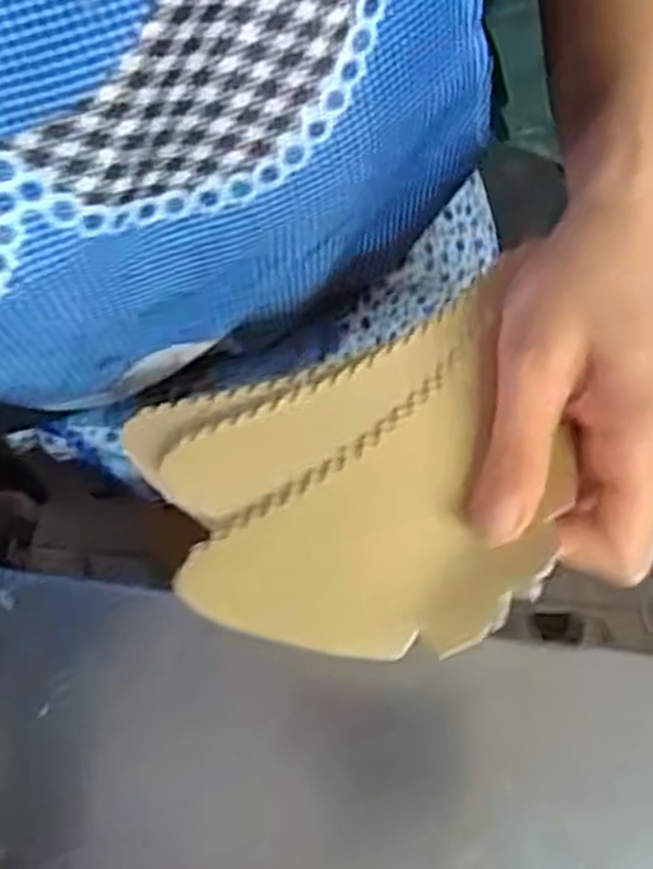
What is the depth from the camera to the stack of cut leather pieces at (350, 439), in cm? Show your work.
Opposite edges: (174, 591), (566, 433)
Physical size across the view ≈ 13.9 cm
Size in pixels = √((566 − 174)² + (591 − 433)²) = 423 px
Focal length ≈ 870 px
Depth = focal length × physical size / size in pixels = 870 × 13.9 / 423 = 28.6 cm
